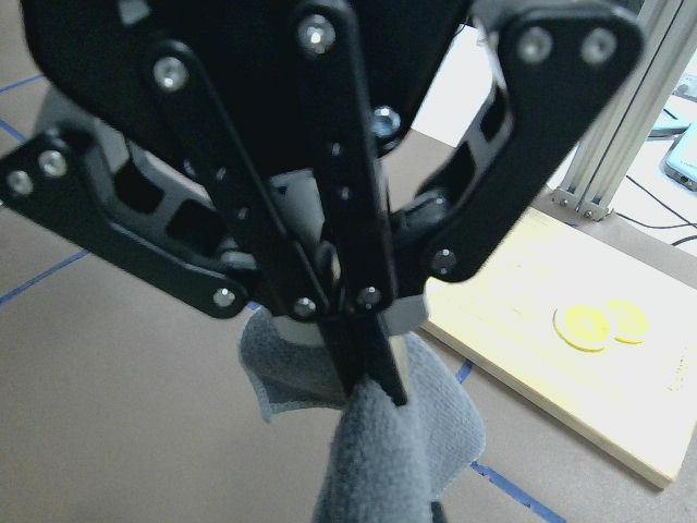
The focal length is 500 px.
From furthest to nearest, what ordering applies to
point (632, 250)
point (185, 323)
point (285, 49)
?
point (632, 250)
point (185, 323)
point (285, 49)

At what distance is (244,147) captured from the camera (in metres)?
0.099

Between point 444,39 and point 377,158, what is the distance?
0.079ft

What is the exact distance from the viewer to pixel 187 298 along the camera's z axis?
0.404 ft

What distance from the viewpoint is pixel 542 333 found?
19.54 inches

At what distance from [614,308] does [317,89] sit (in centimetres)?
52.3

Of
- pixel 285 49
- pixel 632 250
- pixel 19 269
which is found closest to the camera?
pixel 285 49

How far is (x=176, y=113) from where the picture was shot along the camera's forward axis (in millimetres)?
92

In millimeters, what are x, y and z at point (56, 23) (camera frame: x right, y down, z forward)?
(-50, -40, 86)

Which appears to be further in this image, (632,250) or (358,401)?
(632,250)

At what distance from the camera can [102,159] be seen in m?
0.106

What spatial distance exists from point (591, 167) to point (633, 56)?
0.587 m

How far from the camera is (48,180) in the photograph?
101 millimetres

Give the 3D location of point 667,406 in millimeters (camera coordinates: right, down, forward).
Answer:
(284, 132, 449)

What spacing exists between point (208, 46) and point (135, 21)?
0.012 m

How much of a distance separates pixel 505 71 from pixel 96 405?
454 millimetres

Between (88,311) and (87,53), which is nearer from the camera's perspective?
(87,53)

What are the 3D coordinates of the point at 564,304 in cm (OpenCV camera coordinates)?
(22.2, 4.6, 52.2)

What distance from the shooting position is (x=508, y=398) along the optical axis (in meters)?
0.462

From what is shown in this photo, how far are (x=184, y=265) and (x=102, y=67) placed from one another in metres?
0.045

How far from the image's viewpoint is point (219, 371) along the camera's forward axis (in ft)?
1.518

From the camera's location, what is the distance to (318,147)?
0.093 meters
